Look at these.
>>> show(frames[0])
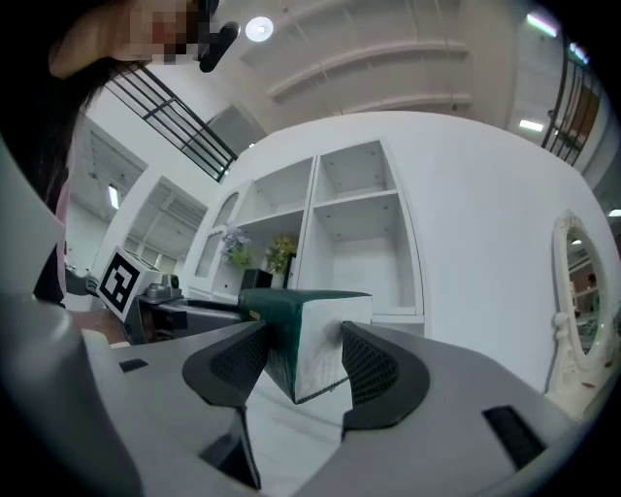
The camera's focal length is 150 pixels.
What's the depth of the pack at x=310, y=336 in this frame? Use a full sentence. The camera is separated from the pack at x=310, y=336 by 9 cm.
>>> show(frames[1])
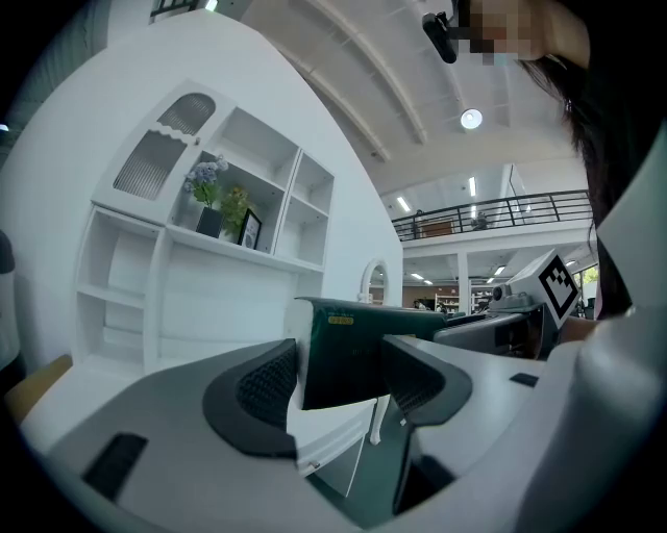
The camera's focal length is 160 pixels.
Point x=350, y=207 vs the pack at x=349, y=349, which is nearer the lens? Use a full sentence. Depth-wise, of point x=350, y=207 and the pack at x=349, y=349, the nearer is the pack at x=349, y=349.
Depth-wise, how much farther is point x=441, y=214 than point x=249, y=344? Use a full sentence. From the viewpoint, point x=441, y=214 is farther than point x=249, y=344 by approximately 342 cm.
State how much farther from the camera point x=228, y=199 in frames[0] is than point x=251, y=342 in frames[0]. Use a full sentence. Point x=228, y=199 in frames[0] sits deeper in the scene than point x=251, y=342 in frames[0], by 76 cm.
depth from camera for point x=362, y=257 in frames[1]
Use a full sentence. Judging by eye, point x=362, y=257 in frames[1] is 158 cm from the camera.
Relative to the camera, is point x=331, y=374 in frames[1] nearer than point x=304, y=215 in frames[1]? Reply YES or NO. YES
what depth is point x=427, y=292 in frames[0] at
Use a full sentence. Point x=427, y=292 in frames[0] is at a depth of 24 cm.
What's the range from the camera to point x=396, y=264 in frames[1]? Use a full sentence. Point x=396, y=264 in frames[1] lies at roughly 230 cm from the camera.
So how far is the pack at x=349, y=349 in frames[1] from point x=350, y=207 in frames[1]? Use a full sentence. The distance of the pack at x=349, y=349 in frames[1] from point x=350, y=207 in frames[1] is about 157 cm.
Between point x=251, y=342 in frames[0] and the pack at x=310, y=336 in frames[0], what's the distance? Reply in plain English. Straight-line distance, point x=251, y=342 in frames[0] to the pack at x=310, y=336 in frames[0]: 4 cm.
